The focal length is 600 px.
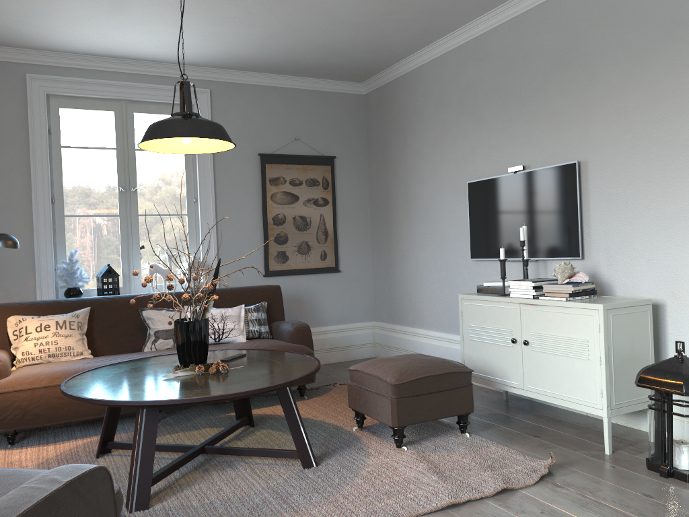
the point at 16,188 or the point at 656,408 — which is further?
the point at 16,188

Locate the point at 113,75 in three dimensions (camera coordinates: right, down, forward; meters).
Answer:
(-1.92, -1.49, 4.95)

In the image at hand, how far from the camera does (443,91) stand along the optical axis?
4.89 meters

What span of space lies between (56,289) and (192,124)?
2580 mm

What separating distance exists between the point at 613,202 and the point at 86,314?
3.52 m

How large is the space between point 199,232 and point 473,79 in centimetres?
264

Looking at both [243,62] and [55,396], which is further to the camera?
[243,62]

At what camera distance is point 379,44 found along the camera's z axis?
4.83m

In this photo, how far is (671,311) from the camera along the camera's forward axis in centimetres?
321

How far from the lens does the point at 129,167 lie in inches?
198

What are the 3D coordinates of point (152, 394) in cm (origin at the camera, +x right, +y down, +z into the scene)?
(-84, 61, 262)

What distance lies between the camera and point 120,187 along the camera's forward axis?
16.3 feet

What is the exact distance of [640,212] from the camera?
132 inches

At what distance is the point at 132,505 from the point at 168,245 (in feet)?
9.67

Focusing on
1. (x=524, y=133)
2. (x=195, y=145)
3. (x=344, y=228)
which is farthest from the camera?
(x=344, y=228)

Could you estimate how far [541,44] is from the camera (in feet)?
12.9

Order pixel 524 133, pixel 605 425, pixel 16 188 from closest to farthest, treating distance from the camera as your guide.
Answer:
pixel 605 425, pixel 524 133, pixel 16 188

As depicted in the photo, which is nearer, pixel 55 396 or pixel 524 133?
pixel 55 396

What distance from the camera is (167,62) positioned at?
5.04 m

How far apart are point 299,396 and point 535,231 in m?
2.06

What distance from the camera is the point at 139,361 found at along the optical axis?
350 centimetres

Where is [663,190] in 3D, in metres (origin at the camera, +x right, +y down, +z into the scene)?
(1.72, -0.35, 3.22)

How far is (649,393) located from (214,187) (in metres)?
3.76
